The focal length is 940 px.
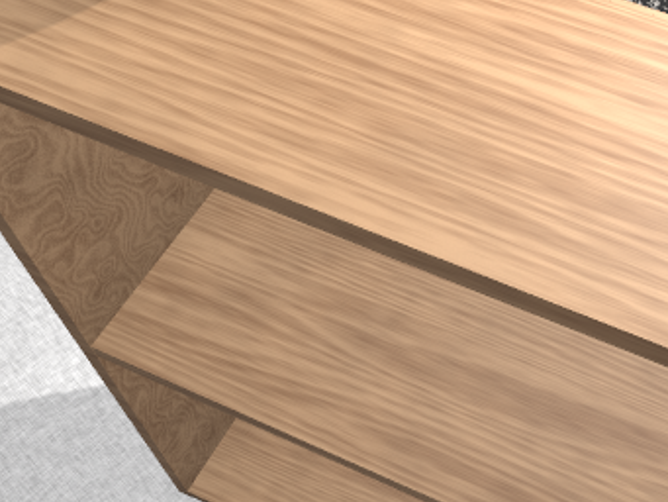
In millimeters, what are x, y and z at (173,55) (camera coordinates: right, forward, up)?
(-69, 445, 84)

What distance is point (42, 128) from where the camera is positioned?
0.567 metres

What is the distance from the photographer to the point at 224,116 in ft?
1.378

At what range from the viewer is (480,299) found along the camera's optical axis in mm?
662

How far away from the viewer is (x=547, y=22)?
437 mm

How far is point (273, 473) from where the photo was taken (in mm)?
884

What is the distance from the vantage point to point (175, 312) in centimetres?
68.4

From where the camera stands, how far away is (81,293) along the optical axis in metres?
0.646

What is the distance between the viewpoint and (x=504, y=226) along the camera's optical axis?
37.1cm

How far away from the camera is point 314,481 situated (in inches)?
34.40
